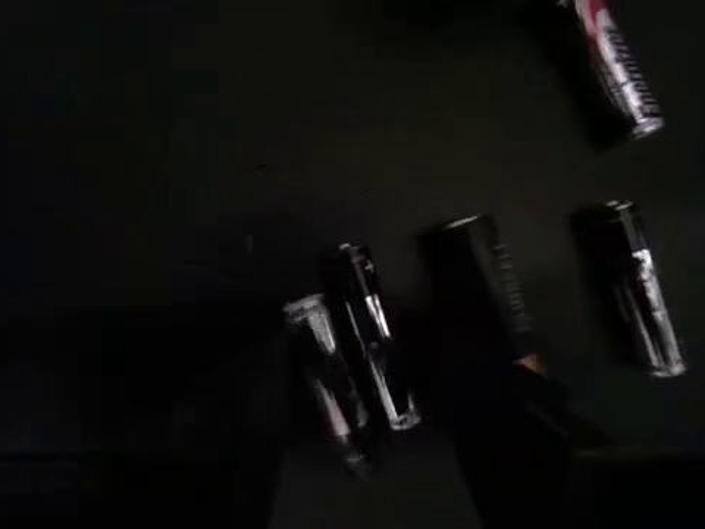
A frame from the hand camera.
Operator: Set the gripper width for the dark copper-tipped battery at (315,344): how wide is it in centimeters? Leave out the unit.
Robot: 1.0
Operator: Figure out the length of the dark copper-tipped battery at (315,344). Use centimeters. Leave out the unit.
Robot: 4.5
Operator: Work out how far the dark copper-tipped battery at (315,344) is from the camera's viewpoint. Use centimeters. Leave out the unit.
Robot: 11.0
